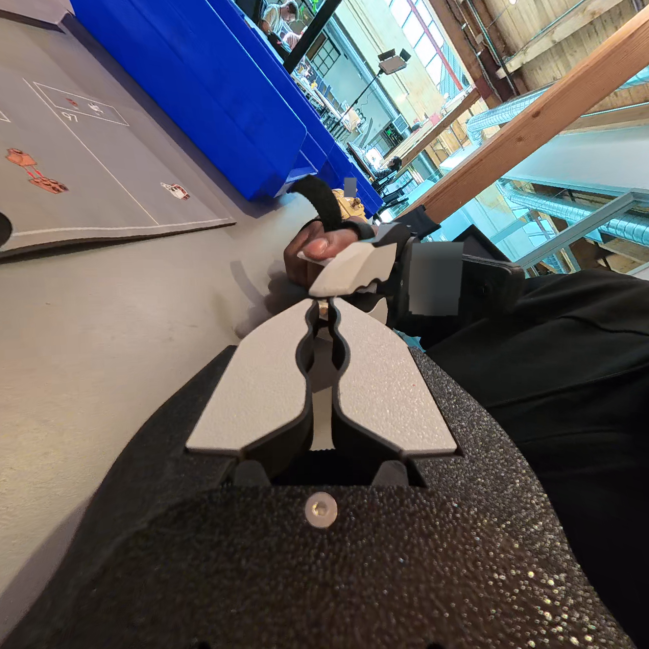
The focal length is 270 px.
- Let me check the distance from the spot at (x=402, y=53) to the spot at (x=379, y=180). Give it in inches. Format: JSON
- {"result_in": 56.4}
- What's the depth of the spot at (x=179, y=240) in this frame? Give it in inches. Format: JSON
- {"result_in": 8.0}
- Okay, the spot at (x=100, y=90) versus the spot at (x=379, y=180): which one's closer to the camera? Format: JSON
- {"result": "spot at (x=100, y=90)"}
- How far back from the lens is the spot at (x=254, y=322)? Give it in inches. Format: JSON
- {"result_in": 8.4}
